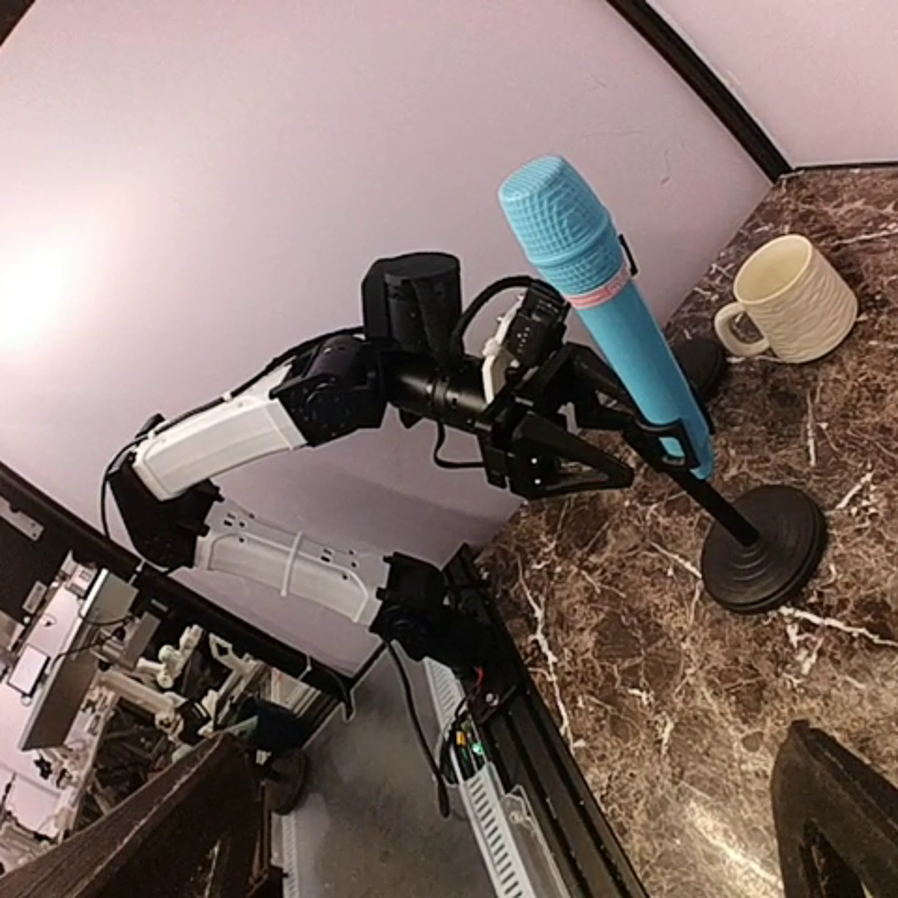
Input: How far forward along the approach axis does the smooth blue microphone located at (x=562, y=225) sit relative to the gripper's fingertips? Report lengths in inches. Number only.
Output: 8.4
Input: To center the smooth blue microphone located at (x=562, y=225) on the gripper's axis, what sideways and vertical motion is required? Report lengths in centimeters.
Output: right: 1.9 and up: 6.1
